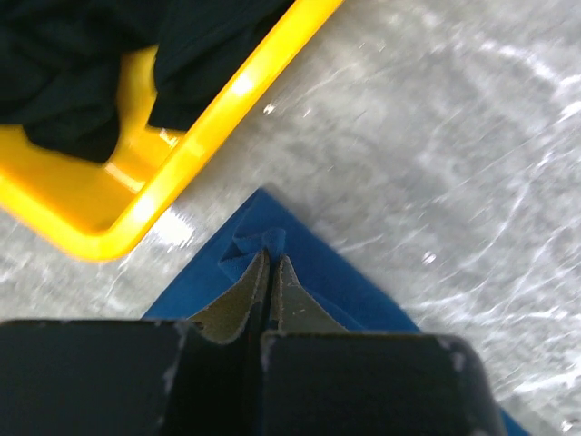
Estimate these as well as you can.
Out of pixel (565, 370) and pixel (389, 55), which one is the farther away?
pixel (565, 370)
Out of pixel (58, 194) and pixel (79, 359), which one is the farther away?
pixel (58, 194)
Out of pixel (64, 412) and pixel (469, 314), which one is the farther away?
pixel (469, 314)
How long would a straight line from pixel (79, 359) to pixel (64, 412) be?
0.004 m
